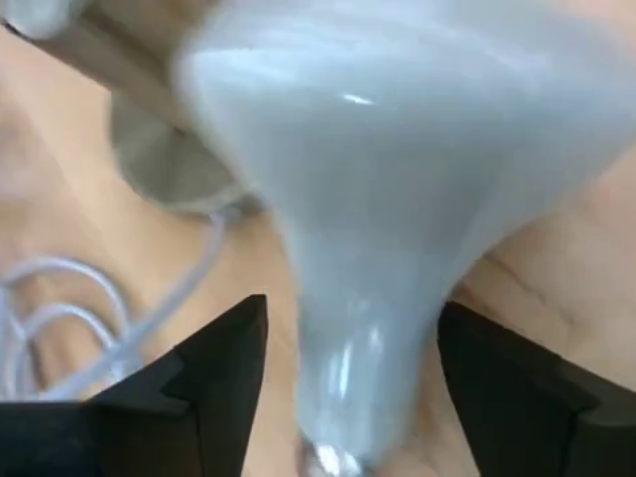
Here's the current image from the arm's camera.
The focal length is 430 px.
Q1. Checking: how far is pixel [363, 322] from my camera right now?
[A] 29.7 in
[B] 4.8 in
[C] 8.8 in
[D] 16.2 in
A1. B

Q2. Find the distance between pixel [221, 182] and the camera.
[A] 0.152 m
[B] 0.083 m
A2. A

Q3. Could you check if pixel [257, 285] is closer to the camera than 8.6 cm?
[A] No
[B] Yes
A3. A

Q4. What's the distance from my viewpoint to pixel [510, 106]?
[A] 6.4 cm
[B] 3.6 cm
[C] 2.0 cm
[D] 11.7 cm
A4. D

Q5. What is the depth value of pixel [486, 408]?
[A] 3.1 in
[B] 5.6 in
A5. A

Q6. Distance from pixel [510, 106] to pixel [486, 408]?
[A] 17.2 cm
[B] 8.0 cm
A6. B

